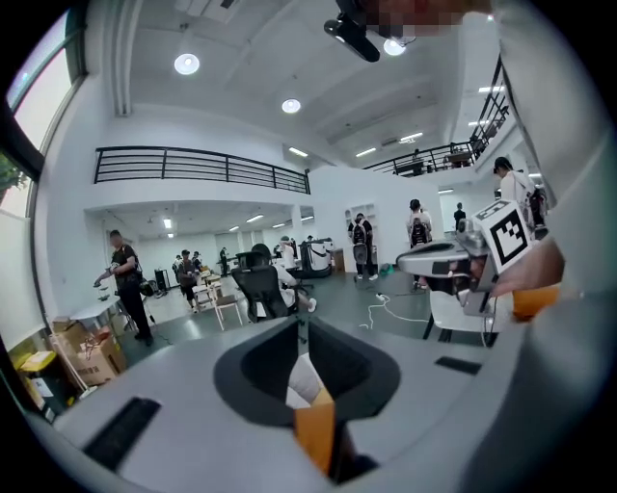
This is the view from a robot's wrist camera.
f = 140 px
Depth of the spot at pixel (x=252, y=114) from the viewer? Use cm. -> 339.9
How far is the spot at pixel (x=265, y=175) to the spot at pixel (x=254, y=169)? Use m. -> 0.383
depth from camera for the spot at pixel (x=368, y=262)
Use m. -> 3.197
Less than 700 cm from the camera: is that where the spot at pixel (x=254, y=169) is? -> yes
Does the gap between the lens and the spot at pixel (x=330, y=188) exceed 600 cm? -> no
